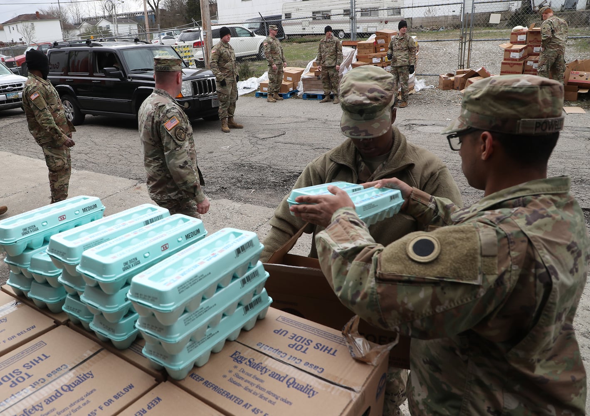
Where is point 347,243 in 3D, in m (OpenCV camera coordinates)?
(0.16, 0.11, 1.32)

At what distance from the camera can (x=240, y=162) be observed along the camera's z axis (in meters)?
7.91

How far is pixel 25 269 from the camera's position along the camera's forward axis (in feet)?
6.42

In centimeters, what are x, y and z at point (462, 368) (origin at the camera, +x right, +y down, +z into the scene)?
(52, 50, 138)

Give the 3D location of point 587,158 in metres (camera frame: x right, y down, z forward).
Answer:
(4.66, -0.78, 7.00)

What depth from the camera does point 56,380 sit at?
1542 mm

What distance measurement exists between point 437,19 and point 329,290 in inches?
1018

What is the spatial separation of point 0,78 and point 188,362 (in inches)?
594

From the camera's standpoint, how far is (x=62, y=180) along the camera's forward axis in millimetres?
5902

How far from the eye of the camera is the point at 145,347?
155 centimetres

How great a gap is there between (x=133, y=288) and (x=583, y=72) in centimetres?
1248

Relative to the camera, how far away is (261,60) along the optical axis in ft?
70.4

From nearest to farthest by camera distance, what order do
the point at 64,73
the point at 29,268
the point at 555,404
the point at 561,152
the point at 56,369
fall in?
the point at 555,404, the point at 56,369, the point at 29,268, the point at 561,152, the point at 64,73

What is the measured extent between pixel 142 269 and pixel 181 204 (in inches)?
98.5

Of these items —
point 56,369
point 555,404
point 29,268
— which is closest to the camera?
point 555,404

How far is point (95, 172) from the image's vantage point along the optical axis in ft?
25.6

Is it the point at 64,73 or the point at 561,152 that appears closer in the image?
the point at 561,152

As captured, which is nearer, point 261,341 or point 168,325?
point 168,325

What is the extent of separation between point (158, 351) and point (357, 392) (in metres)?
0.69

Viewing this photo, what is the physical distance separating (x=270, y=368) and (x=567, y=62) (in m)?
15.4

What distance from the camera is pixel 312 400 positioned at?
1.43 meters

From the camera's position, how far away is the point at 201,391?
1.48 metres

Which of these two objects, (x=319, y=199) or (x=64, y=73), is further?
(x=64, y=73)
